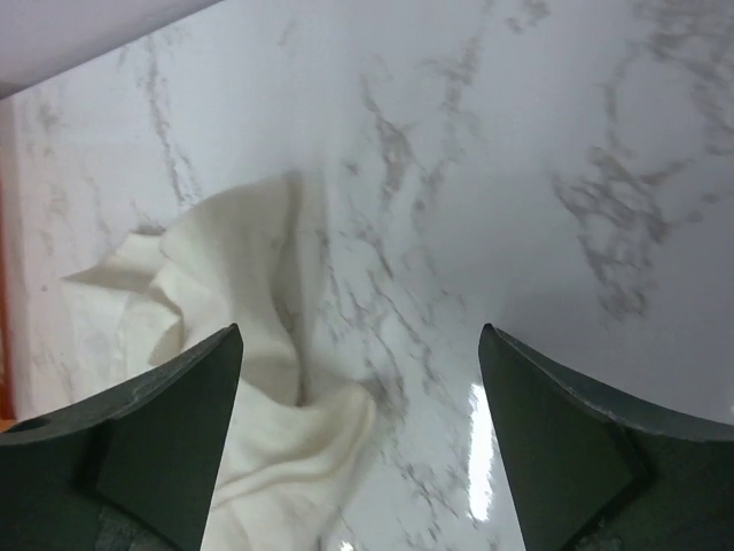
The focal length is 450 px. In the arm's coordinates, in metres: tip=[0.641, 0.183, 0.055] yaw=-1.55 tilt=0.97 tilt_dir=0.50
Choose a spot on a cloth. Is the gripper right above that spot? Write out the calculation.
Cloth: at (164, 292)
Going straight down, the gripper lands at: (407, 326)
Error right in the picture ≈ -0.147 m
Error up in the picture ≈ 0.009 m
Picture right, in the arm's axes = (cos(yaw), sin(yaw)) = (cos(-1.55), sin(-1.55)) = (0.021, -1.000)
Picture up, in the arm's axes = (-sin(yaw), cos(yaw)) = (1.000, 0.021)
Move = error right · picture right + error up · picture up = -0.147 · (0.021, -1.000) + 0.009 · (1.000, 0.021) = (0.006, 0.147) m
Target = tip + move = (0.641, 0.183) + (0.006, 0.147) = (0.647, 0.330) m
Length of the move = √(0.006² + 0.147²) = 0.147 m
Lined up (within 0.02 m)? 0.147 ≥ 0.02, so no
